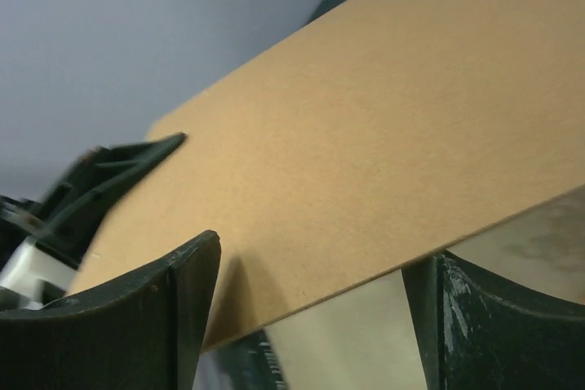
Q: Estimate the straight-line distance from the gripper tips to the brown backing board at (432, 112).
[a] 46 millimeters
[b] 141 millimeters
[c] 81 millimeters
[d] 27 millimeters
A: [c] 81 millimeters
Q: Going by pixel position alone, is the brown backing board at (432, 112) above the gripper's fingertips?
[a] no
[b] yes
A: [b] yes
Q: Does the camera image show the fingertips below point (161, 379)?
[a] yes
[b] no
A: [b] no
